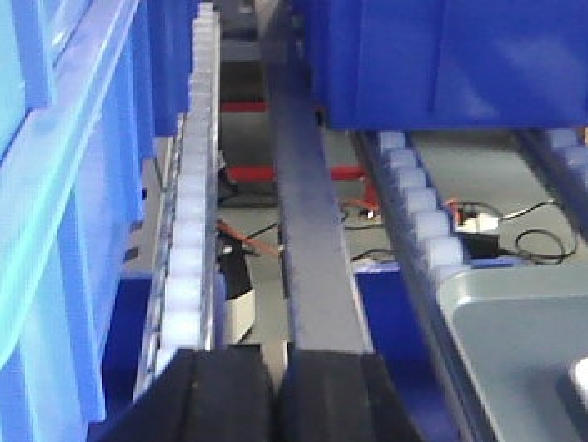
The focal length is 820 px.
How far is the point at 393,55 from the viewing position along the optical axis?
0.654m

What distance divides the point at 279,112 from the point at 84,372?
40.8 centimetres

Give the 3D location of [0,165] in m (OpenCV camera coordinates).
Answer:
(-0.093, -0.017, 0.258)

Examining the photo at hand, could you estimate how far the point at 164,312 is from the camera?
1.612ft

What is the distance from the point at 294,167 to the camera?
0.636m

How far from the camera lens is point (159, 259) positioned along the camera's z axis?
1.789 feet

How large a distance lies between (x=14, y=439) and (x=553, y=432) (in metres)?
0.236

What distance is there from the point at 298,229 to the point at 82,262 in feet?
0.785

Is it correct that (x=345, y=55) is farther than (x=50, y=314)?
Yes

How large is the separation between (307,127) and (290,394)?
603 mm

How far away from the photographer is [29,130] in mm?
283

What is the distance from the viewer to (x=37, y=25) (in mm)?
286

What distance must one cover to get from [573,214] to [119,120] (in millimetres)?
362

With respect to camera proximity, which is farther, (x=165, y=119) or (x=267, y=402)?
(x=165, y=119)

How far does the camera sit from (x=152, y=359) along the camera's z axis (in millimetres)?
457

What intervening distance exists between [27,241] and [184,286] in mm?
292

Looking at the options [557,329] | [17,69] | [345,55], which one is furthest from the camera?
[345,55]

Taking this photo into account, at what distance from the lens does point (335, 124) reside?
68.7cm

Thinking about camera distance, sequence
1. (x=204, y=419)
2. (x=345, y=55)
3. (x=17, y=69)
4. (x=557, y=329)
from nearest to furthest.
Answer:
(x=204, y=419)
(x=17, y=69)
(x=557, y=329)
(x=345, y=55)

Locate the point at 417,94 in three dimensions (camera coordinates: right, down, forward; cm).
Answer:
(10.0, -10.3, 67.6)

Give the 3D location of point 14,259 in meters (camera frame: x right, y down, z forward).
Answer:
(-0.074, 0.010, 0.216)

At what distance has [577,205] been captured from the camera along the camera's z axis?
0.647 m

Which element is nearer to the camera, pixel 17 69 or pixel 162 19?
pixel 17 69
